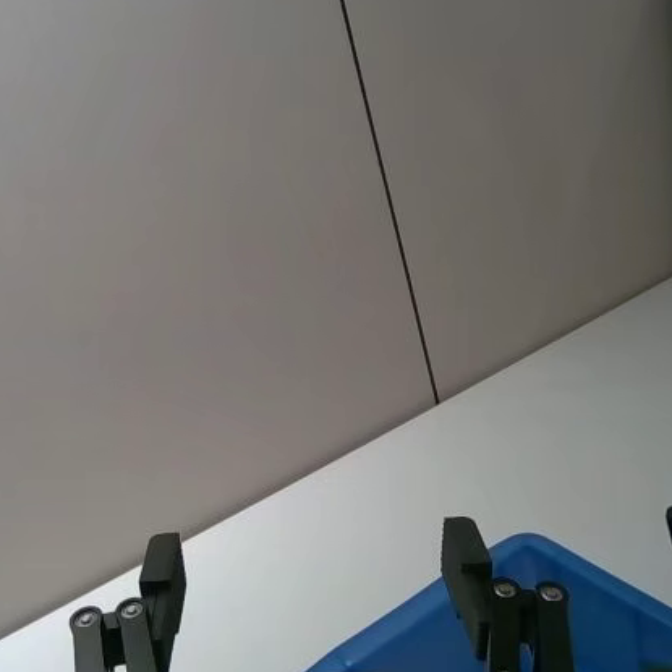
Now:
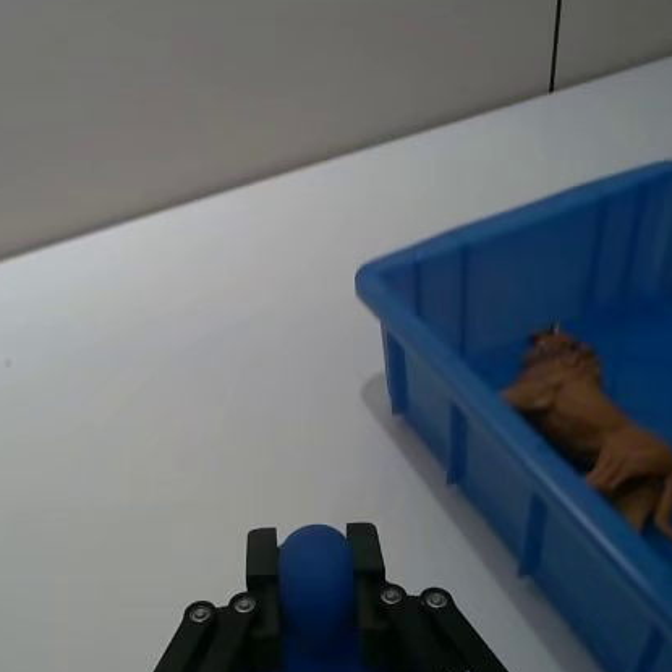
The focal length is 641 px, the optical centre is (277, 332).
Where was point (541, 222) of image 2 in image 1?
[416, 629]
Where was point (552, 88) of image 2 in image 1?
[437, 399]
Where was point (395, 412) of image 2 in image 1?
out of view
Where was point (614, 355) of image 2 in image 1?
out of view
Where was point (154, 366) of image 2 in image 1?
out of view
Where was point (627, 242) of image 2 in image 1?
hidden
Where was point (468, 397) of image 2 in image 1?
out of view
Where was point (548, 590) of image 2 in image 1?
out of view
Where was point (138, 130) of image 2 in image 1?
[65, 525]
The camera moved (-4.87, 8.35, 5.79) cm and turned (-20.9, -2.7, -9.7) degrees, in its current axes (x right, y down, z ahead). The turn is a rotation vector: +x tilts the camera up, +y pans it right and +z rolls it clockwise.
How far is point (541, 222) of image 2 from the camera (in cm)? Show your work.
In image 1: (416, 629)
Lens distortion: small
Corrected for the turn = (416, 629) rotated by (20.9, 2.7, 9.7) degrees = (404, 398)
Disparity in y = 398 - 222 = 176 px
Pixels from centre = 398 - 332 = 66 px
Depth = (focal length * move down - pixels from centre * move ahead) / disparity = (641 * 8.35 - 66 * 5.79) / 176 = (5352.35 - 382.14) / 176 = 4970.21 / 176 = 28.2 cm
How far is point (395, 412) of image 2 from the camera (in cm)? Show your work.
In image 1: out of view, so can't triangulate
Depth by eye ~ 28.6 cm
